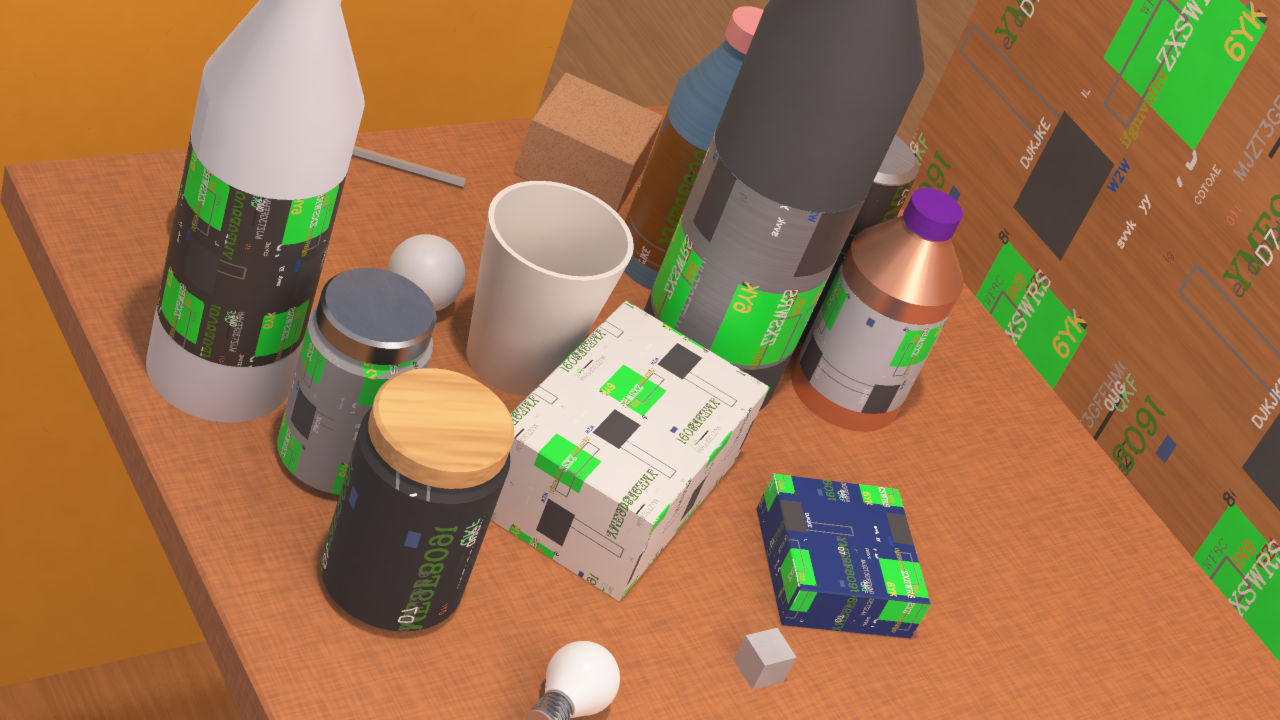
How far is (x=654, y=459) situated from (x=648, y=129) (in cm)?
30.8

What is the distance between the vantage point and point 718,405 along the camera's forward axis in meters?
1.113

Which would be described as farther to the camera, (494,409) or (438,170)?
(438,170)

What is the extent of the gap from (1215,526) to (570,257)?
50.5 centimetres

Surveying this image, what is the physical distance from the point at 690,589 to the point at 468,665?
0.138 metres

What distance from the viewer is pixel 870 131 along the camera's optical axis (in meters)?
1.070

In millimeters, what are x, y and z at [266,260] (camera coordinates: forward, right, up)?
(1012, -179, 48)

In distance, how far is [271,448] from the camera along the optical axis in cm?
107.9

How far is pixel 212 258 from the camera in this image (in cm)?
101.4

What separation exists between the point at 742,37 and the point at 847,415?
225mm

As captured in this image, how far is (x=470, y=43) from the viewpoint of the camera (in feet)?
5.627

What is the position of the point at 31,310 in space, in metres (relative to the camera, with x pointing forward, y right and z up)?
(1.689, -0.486, 0.040)

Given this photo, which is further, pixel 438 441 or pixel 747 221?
pixel 747 221

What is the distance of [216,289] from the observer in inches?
40.32

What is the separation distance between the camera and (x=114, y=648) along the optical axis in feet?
6.773

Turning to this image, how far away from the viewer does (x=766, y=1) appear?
3.377 m

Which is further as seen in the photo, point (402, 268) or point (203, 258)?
point (402, 268)
